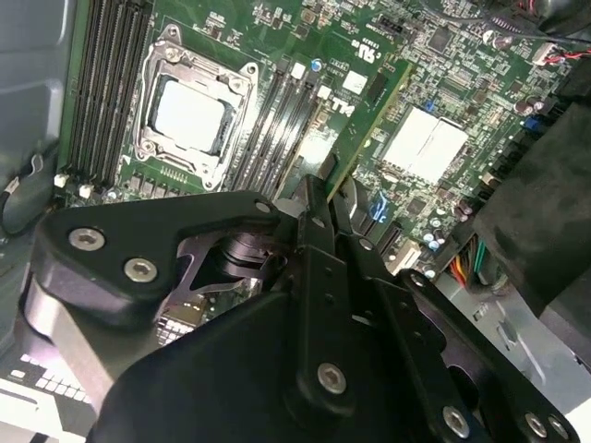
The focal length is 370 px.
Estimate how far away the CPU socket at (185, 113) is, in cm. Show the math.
Real span ≈ 8.3 cm
Opposite edges: (164, 161), (210, 60)
Apparent span = √((210 − 164)² + (161 − 60)²) = 111 px
Distance = focal length × real span ÷ apparent span = 370 × 8.3 ÷ 111 = 27.7 cm
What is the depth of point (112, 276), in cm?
6.6
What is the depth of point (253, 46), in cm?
23.9
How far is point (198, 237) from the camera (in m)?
0.091
